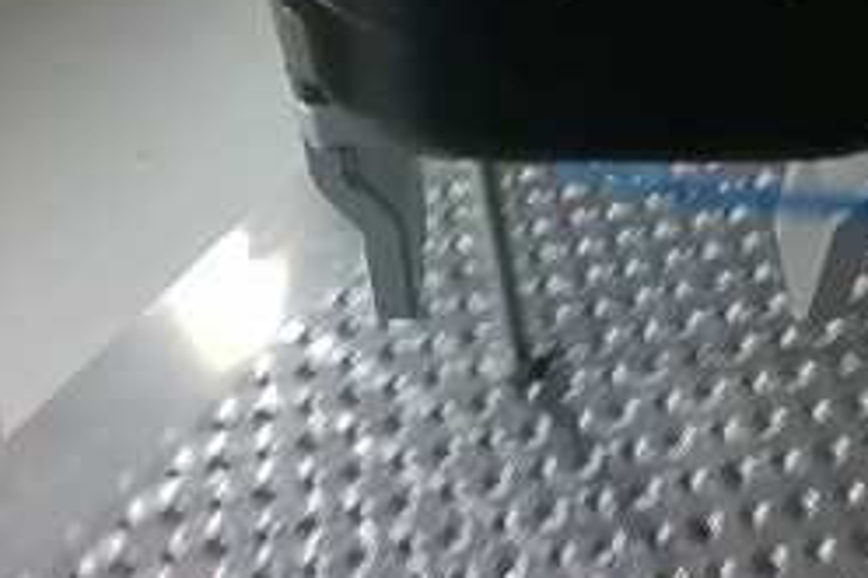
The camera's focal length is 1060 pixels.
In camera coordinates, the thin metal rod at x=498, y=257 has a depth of thirty-one centimetres.
